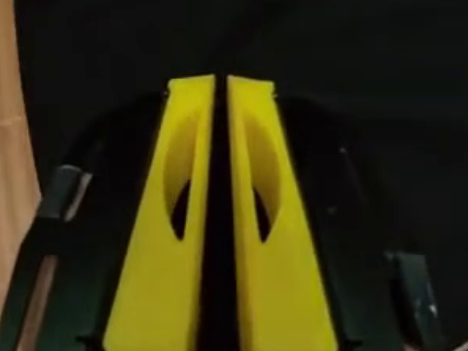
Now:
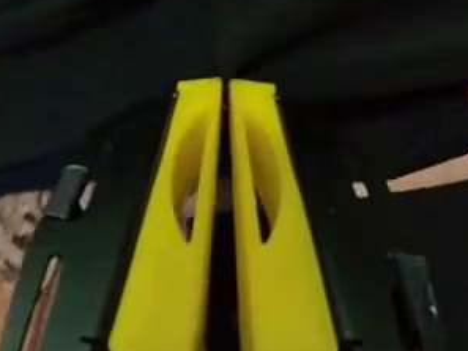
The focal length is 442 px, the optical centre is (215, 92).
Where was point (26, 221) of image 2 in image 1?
out of view
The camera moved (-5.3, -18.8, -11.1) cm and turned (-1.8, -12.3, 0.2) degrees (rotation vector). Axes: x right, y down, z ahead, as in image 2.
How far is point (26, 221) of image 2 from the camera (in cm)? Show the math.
Match in image 1: out of view, so can't triangulate
Depth by eye ≈ 33.9 cm
